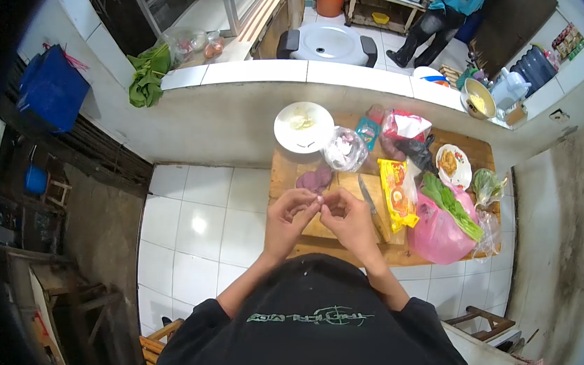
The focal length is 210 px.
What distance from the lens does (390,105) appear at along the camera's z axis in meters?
0.71

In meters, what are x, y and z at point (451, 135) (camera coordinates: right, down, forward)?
(0.725, -0.229, 0.769)

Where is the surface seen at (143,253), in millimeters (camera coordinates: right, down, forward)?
(-1220, 554, 1357)

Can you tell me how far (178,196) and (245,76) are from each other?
1154mm

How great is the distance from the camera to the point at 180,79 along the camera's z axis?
690 mm

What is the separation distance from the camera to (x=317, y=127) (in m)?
0.77

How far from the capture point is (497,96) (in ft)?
2.22

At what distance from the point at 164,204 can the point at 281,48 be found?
137.9 cm

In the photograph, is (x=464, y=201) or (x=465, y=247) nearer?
(x=465, y=247)

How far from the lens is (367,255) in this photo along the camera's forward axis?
326 millimetres

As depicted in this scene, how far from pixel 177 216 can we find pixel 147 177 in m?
0.42

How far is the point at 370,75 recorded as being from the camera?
669mm

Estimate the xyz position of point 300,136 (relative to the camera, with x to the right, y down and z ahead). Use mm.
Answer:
(29, -167, 768)

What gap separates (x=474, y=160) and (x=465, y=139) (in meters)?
0.11

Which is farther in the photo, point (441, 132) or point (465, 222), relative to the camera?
point (441, 132)

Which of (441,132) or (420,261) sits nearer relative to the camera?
(420,261)

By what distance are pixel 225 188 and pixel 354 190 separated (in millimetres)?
1085

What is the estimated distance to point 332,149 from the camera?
67.9 cm

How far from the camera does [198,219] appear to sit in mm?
1439

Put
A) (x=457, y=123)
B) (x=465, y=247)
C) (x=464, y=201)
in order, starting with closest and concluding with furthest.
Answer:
(x=465, y=247) → (x=464, y=201) → (x=457, y=123)

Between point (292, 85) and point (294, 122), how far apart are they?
0.14 meters

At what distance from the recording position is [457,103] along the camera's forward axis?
25.08 inches

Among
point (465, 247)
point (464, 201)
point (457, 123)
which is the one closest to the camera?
point (465, 247)
